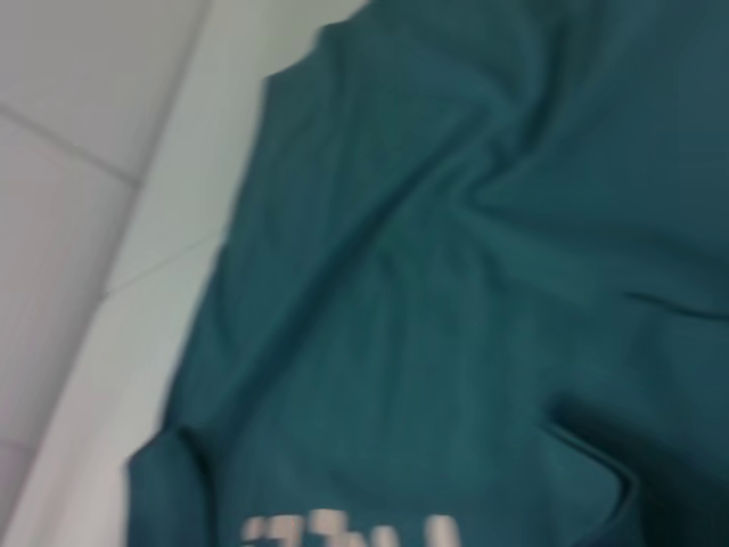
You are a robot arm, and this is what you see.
Query: distance from pixel 142,188 to pixel 580,146?
A. 54.5 cm
B. 114.7 cm
C. 79.1 cm
D. 166.3 cm
Result: C
Query: Can you see whether pixel 247,364 or pixel 550,252 is farther from the camera?
A. pixel 550,252
B. pixel 247,364
Result: B
Query: Depth reading at pixel 580,146?
A. 32.5 cm
B. 62.0 cm
Result: A
Query: I want to know how far pixel 592,431 is from the camera.
A. 25.4 cm
B. 14.7 cm
Result: A
